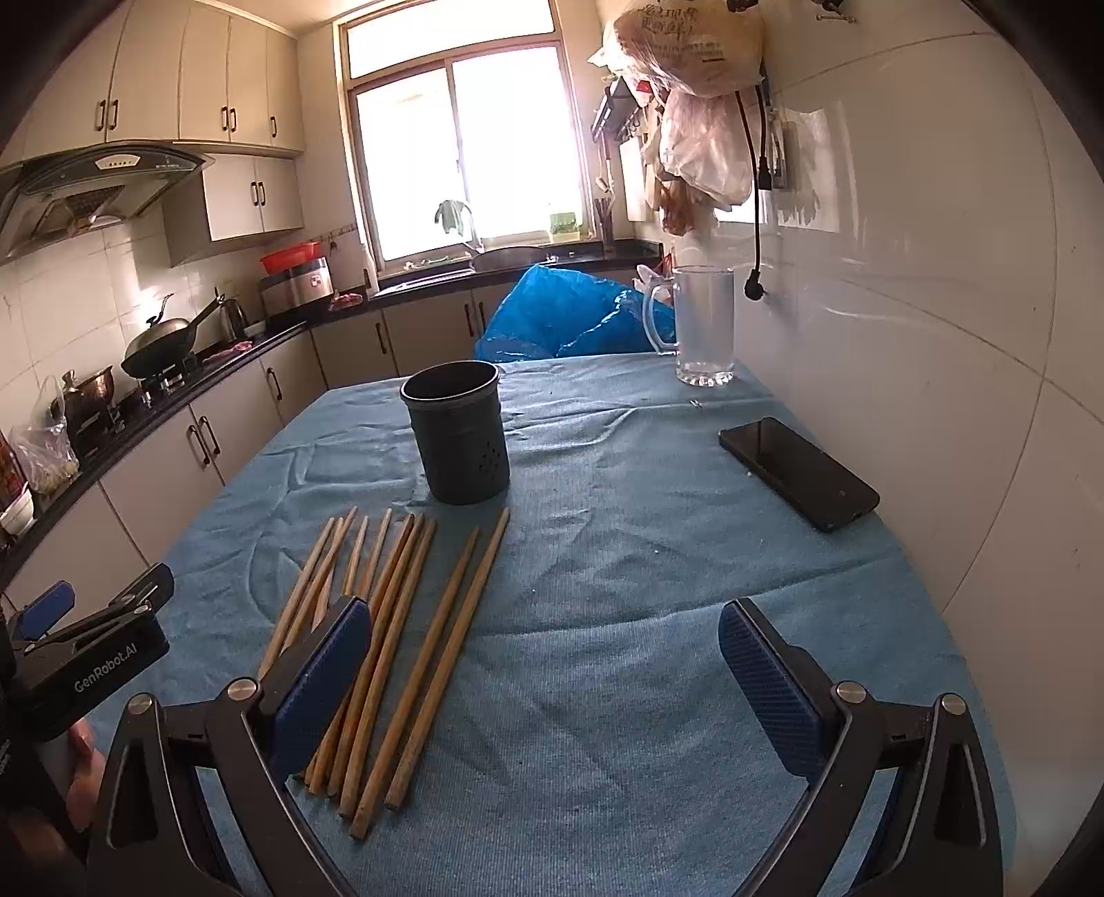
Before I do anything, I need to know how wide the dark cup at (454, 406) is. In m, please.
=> roughly 0.070 meters
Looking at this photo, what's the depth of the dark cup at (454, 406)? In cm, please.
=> roughly 30.2 centimeters
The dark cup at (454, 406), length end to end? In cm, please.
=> roughly 12.6 centimeters
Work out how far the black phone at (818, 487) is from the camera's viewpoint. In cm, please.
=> roughly 29.8 centimeters
